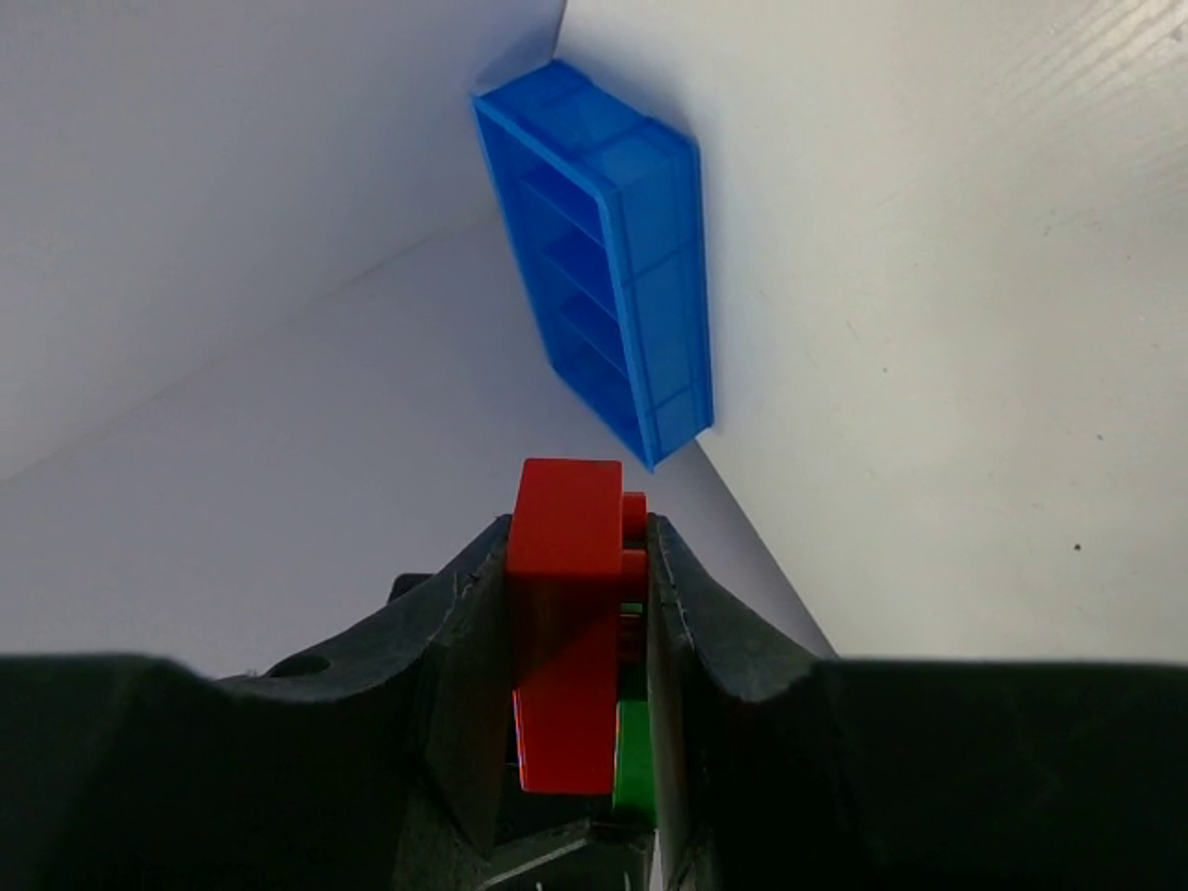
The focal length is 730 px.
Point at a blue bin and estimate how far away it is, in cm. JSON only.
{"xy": [596, 180], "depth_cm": 48.3}
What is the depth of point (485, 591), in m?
0.10
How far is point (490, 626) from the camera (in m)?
0.11
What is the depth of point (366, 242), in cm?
74.0
